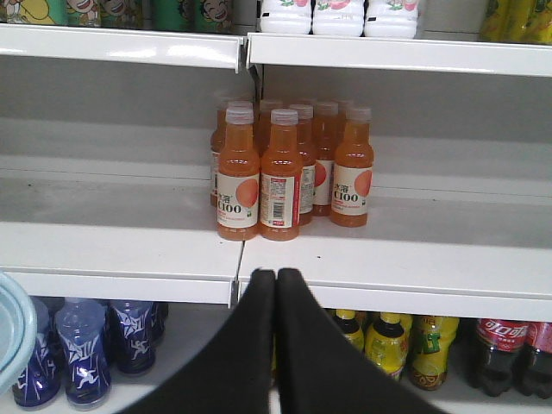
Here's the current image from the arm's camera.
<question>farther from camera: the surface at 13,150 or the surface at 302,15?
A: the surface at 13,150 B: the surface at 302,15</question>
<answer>A</answer>
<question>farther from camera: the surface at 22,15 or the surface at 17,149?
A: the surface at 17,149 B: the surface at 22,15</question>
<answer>A</answer>
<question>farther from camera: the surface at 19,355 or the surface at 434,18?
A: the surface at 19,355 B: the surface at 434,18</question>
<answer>B</answer>
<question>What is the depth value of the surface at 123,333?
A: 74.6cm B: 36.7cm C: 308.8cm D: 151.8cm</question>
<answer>A</answer>
